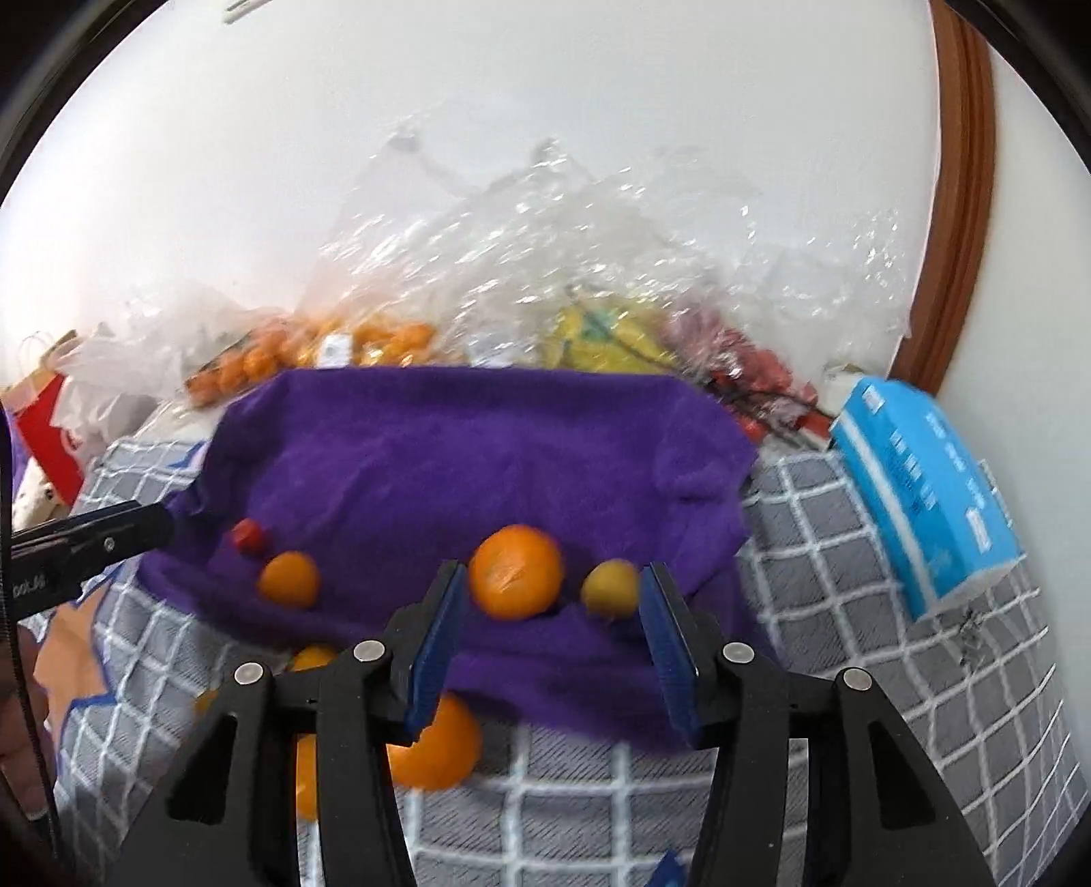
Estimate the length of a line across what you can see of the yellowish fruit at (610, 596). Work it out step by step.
Actual size ≈ 2.6 cm
Endpoints: (610, 560), (610, 618)
Size in the image = 618 - 560 = 58 px
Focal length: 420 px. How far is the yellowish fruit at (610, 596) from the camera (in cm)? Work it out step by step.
Distance = focal length · actual size / size in the image = 420 · 2.6 / 58 = 18.8 cm
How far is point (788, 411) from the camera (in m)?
0.285
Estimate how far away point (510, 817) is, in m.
0.123
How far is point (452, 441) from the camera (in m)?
0.285
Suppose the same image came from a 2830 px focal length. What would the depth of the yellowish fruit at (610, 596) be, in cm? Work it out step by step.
Distance = focal length · actual size / size in the image = 2830 · 2.6 / 58 = 126.9 cm
